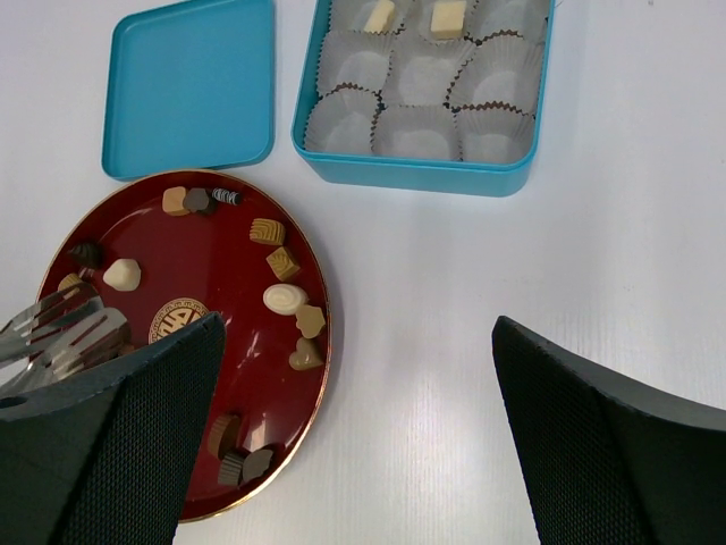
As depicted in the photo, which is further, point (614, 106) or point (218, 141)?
point (218, 141)

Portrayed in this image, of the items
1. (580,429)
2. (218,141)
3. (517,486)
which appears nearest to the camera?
(580,429)

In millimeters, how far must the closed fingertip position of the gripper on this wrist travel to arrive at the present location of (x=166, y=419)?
65

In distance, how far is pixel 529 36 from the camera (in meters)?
0.342

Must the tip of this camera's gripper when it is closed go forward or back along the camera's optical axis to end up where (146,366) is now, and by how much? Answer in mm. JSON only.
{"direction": "back", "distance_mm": 52}

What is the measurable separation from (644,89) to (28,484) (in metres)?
0.424

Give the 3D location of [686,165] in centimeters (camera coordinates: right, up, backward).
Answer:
(24.1, 8.0, -32.8)

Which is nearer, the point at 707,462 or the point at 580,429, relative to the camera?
the point at 707,462

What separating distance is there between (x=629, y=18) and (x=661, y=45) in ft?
0.114

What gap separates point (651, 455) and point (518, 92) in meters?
0.352

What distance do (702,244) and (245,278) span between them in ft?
1.183

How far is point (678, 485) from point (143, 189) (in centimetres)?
45.3

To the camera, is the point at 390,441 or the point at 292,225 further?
the point at 292,225

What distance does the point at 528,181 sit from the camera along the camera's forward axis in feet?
1.161

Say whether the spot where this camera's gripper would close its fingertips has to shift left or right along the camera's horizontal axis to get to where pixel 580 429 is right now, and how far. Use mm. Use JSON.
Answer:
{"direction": "right", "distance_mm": 47}

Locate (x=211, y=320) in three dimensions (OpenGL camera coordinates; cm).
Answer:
(-4.8, -1.5, -13.9)

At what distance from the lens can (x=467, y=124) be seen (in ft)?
1.172

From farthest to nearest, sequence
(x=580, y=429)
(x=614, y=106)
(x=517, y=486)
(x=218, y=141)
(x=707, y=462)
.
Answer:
(x=218, y=141) → (x=614, y=106) → (x=517, y=486) → (x=580, y=429) → (x=707, y=462)

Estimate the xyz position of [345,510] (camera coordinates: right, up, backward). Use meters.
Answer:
(-0.015, -0.188, -0.348)

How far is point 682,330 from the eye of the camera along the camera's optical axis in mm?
312

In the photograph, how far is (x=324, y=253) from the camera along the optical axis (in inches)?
15.17

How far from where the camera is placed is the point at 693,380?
306 millimetres

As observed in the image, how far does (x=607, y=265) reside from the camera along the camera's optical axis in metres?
0.331

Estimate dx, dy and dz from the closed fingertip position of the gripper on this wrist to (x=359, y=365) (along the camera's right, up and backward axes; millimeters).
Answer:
(-2, -58, -214)

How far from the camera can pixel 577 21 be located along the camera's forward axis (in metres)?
0.365

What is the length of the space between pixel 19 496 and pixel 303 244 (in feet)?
1.043

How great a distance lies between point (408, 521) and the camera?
33.5cm
